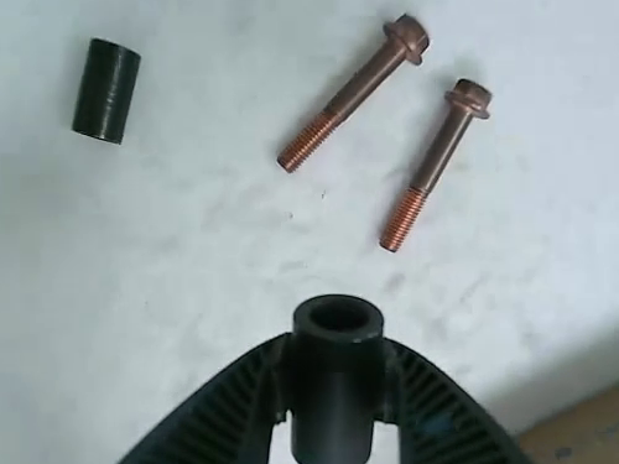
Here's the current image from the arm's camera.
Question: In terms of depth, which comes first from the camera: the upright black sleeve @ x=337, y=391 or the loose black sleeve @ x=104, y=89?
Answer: upright black sleeve

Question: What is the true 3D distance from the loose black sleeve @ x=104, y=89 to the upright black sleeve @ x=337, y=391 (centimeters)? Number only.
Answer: 14.4

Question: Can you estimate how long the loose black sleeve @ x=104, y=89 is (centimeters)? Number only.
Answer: 3.3

